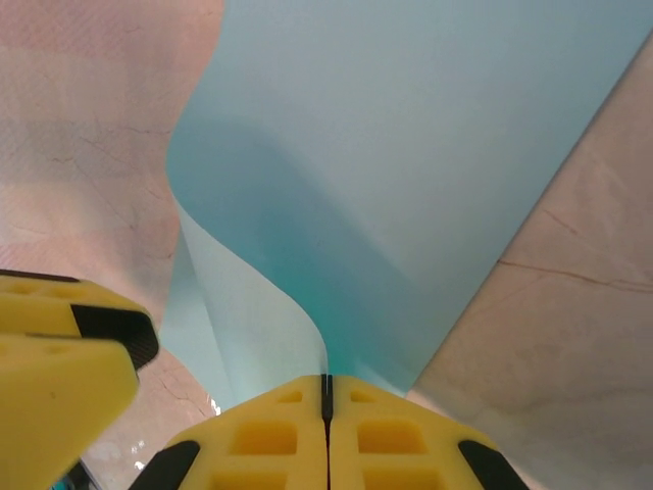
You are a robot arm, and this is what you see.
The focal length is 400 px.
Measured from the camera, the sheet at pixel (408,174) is 9 cm away.
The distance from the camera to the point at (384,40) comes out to 8 cm.
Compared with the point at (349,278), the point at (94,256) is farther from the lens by 10 cm.
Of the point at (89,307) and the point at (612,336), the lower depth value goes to the point at (612,336).
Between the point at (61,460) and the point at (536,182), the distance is 11 cm.
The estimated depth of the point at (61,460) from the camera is 8 cm.
